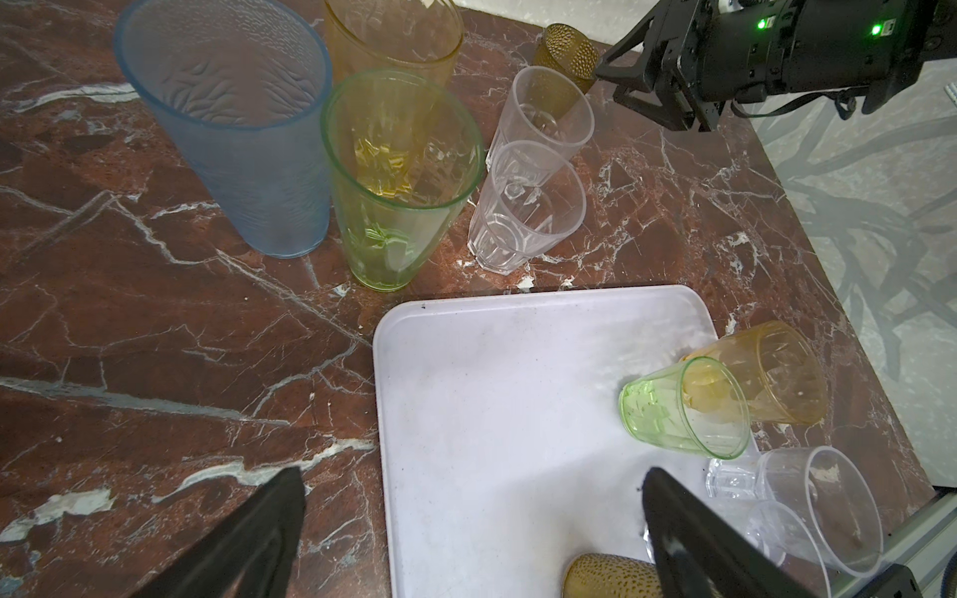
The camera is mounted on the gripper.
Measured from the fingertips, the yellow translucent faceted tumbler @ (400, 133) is 19.5 cm away.
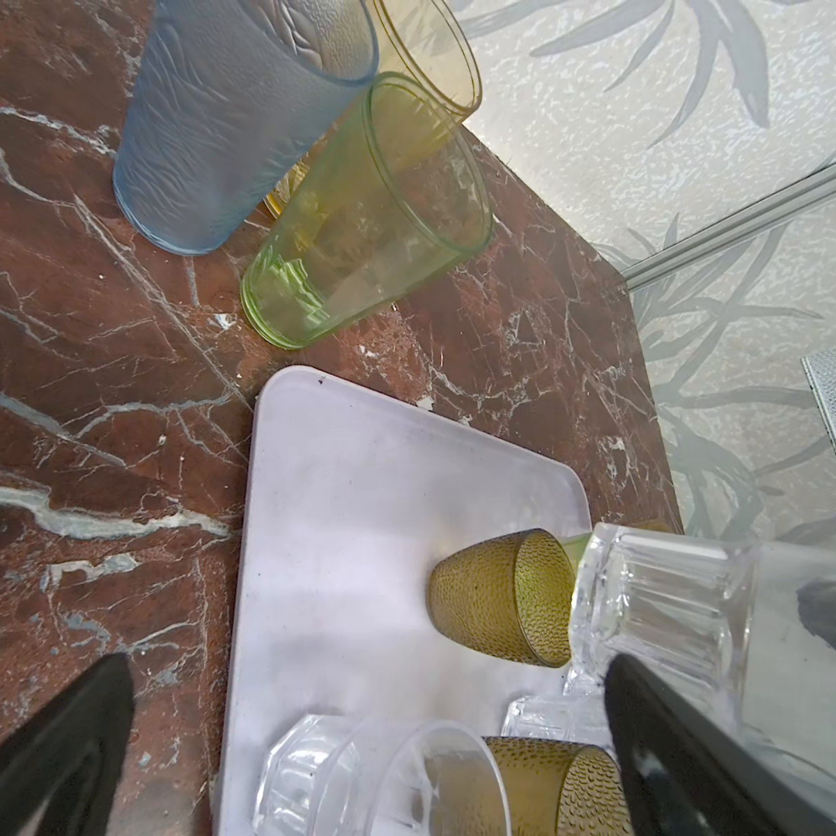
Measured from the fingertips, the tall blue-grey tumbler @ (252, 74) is 18.9 cm away.
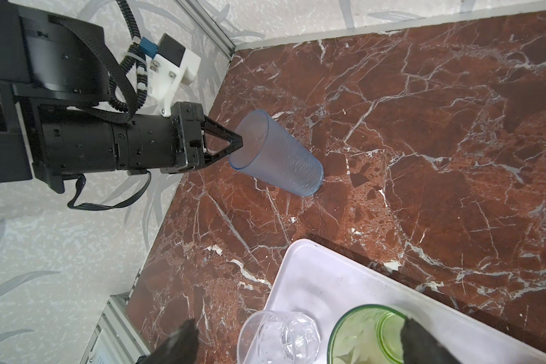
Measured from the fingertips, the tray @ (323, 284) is 27.7 cm away.
